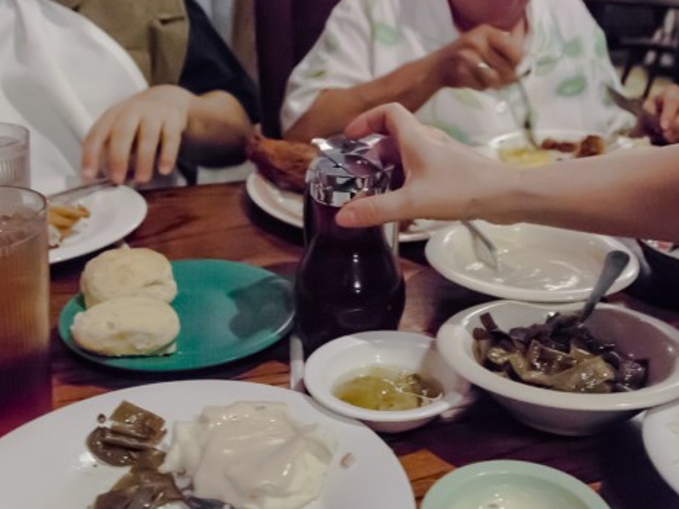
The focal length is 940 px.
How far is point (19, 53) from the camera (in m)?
1.15
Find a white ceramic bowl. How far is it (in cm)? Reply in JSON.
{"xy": [564, 404], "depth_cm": 54.0}
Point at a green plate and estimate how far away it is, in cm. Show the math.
Position in the image: (208, 315)
Endpoints: (70, 347), (292, 298)
Size in the image = √((292 - 70)² + (347 - 298)²) = 227 px
True size ≈ 17.3 cm
Distance = focal length × true size / size in the image = 940 × 17.3 / 227 = 71.6 cm
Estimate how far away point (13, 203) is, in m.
0.62
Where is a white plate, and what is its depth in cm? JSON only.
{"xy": [78, 242], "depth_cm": 81.3}
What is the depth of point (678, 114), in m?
1.06
